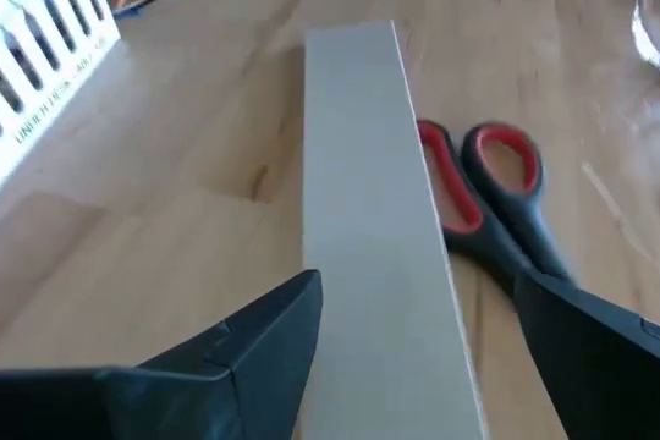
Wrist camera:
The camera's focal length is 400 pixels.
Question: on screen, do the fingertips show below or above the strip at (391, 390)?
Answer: above

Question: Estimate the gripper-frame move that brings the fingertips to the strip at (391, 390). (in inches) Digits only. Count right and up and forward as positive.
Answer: (-0.3, -1.3, -0.1)

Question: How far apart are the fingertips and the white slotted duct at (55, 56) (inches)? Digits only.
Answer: 7.8

